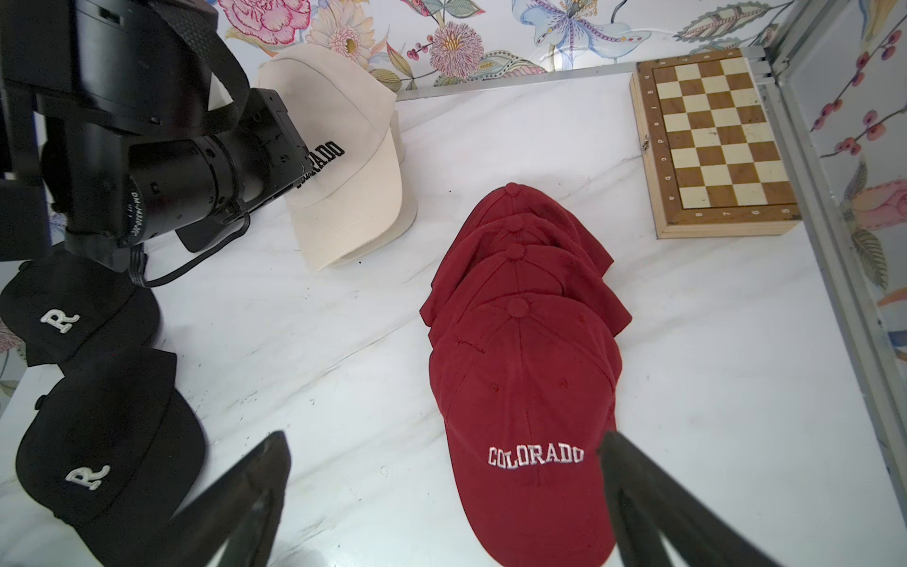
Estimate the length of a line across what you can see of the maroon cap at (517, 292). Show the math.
Physical size ≈ 18.0 cm
Edge pixels: (429, 297), (608, 287)
Apparent size = √((608 − 429)² + (297 − 287)²) = 179 px
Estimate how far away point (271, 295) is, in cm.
46.8
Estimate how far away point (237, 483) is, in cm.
7.4
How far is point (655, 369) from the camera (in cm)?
32.9
